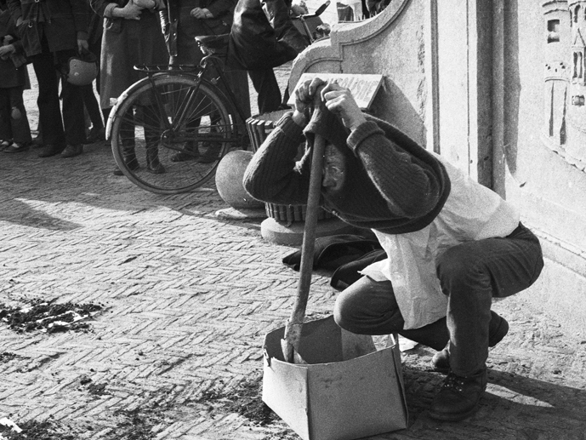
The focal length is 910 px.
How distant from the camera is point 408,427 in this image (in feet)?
12.9

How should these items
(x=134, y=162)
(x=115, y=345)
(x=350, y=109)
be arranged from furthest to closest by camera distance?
(x=134, y=162) > (x=115, y=345) > (x=350, y=109)

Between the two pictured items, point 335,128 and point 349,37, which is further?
point 349,37

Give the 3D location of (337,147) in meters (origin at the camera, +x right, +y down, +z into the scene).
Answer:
(0.18, -0.29, 3.69)

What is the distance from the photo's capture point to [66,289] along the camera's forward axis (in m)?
6.03

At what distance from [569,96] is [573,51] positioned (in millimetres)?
248

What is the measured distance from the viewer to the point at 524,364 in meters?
4.50

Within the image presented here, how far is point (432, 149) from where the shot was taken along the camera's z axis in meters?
6.08

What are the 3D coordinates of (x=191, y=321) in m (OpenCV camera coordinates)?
(-0.59, 0.59, 5.35)

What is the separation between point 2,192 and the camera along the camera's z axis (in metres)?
8.95

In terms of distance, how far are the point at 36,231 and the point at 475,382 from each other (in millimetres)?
4627

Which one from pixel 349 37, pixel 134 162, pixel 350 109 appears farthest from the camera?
pixel 134 162

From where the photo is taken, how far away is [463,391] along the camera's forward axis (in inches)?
155

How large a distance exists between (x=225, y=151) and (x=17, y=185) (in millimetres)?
2472

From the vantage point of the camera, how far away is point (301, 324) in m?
3.96

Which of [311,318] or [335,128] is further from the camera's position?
[311,318]

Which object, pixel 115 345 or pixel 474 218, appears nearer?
pixel 474 218

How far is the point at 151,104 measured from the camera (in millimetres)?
7917

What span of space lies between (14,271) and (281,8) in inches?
118

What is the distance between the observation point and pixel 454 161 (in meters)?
5.86

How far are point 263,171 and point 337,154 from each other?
39 centimetres

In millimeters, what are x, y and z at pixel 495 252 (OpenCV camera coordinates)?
(844, 135, 3829)

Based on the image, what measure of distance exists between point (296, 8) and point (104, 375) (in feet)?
14.9
